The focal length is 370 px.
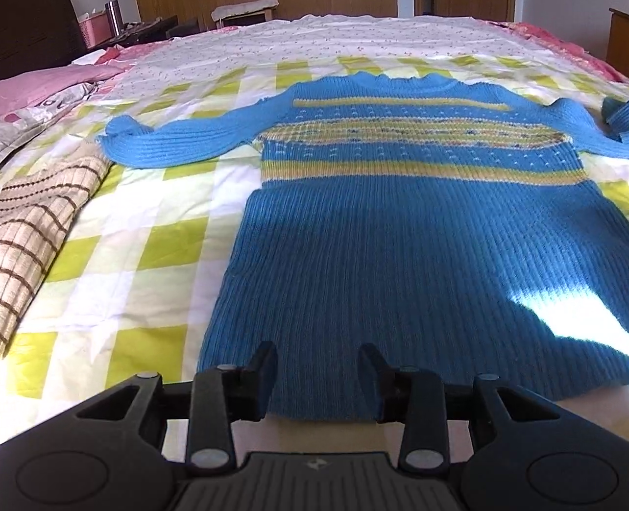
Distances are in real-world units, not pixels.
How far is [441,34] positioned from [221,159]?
79.9cm

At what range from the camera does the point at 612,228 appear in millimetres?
244

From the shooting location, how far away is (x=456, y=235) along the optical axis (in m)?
0.249

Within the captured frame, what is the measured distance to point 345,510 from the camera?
0.047 meters

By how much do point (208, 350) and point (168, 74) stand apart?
782 mm

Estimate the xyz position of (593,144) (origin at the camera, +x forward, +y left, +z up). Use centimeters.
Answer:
(32.7, -33.1, 13.6)

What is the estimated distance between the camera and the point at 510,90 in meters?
0.463

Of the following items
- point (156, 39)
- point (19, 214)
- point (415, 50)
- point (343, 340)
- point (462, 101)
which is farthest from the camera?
point (156, 39)

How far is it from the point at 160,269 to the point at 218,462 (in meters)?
0.230

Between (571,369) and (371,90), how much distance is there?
406 mm

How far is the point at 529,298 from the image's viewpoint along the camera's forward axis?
0.677 ft

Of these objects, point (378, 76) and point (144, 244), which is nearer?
point (144, 244)

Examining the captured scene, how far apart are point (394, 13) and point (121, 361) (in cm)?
253.9

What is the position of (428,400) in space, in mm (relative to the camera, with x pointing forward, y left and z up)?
(81, -28, -35)

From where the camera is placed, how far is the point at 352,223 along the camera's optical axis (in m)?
0.265

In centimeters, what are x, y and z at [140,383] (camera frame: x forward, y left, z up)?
(8.6, 4.7, -3.4)

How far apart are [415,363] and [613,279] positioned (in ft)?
0.579

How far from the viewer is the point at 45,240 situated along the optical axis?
268mm

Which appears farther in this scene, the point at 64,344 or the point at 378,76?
the point at 378,76

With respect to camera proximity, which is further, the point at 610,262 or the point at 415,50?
the point at 415,50

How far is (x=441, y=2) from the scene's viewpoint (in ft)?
7.165

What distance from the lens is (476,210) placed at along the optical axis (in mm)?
268

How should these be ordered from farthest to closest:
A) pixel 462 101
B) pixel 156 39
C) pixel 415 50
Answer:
pixel 156 39 > pixel 415 50 > pixel 462 101
